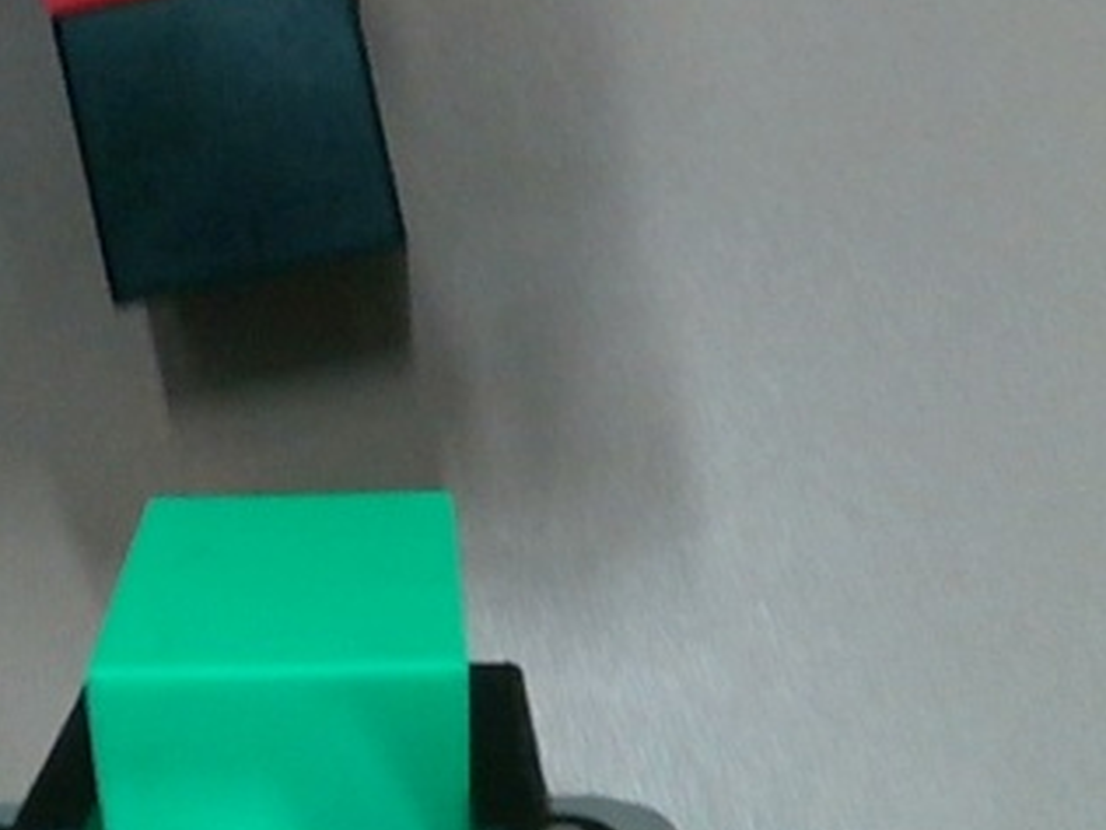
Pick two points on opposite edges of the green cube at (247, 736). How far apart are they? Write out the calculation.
Actual span ≈ 3.4 cm
Edge pixels: (97, 741), (468, 730)
Span in pixels = √((468 − 97)² + (741 − 730)²) = 371 px
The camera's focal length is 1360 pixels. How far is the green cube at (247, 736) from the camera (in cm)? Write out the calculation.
Depth = focal length × actual span ÷ span in pixels = 1360 × 3.4 ÷ 371 = 12.5 cm
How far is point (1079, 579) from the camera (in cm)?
18.9
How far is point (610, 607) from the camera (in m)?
0.189
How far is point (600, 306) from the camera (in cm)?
18.8
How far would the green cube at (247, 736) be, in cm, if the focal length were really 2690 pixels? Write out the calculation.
Depth = focal length × actual span ÷ span in pixels = 2690 × 3.4 ÷ 371 = 24.7 cm
